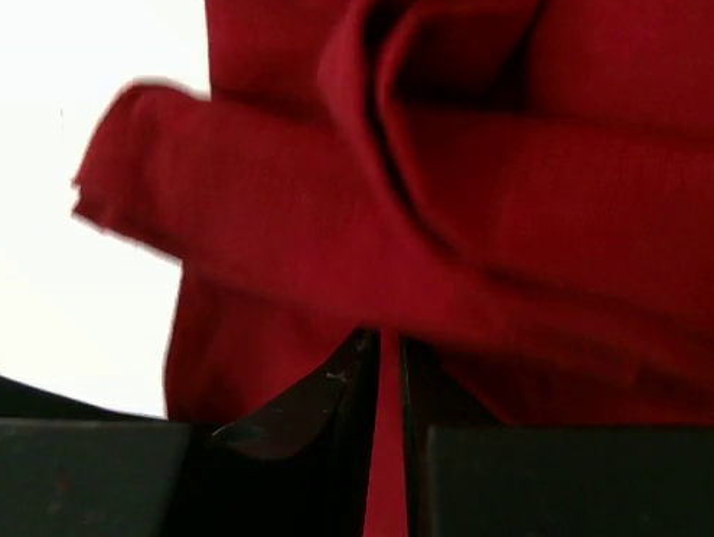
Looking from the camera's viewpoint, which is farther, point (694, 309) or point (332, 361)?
point (332, 361)

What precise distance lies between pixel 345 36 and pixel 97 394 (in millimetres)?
345

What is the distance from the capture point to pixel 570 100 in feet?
0.329

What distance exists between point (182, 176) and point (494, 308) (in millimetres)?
93

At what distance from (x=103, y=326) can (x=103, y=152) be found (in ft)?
0.615

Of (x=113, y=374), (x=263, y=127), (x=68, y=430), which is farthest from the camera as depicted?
(x=113, y=374)

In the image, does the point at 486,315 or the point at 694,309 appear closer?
the point at 694,309

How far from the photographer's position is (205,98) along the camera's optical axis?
0.526ft

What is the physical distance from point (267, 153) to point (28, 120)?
8.63 inches

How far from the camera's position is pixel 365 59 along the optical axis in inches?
4.02

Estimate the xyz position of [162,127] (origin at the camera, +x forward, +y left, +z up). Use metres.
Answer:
(0.161, 0.054, 0.039)

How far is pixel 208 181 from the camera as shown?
0.486 ft

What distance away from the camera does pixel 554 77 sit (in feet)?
0.332

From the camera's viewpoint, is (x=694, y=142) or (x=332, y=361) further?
(x=332, y=361)

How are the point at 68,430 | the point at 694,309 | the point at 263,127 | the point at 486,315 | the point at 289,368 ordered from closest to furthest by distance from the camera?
the point at 68,430, the point at 694,309, the point at 486,315, the point at 263,127, the point at 289,368

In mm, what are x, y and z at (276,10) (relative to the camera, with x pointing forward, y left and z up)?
(146, 21, 66)

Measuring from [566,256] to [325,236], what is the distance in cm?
5.6

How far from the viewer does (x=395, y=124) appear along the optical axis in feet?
0.331

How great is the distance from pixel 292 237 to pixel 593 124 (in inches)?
2.78

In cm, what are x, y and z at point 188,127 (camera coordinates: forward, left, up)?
(15.5, 4.5, 3.8)

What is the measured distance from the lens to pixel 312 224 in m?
0.130

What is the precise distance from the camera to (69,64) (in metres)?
0.250

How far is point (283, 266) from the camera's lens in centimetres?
13.7
